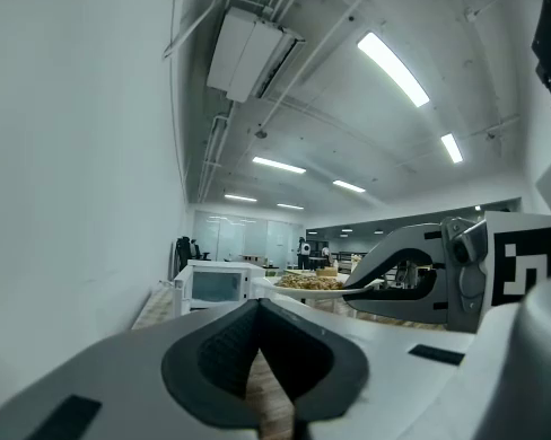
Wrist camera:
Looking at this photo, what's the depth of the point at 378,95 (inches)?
around 80.2 in
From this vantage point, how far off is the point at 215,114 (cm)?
around 273.3 cm
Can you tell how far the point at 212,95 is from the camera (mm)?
around 2281 mm
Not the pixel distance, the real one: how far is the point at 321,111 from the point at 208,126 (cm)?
around 220.7 cm
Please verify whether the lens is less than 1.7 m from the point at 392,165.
no
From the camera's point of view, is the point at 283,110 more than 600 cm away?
no
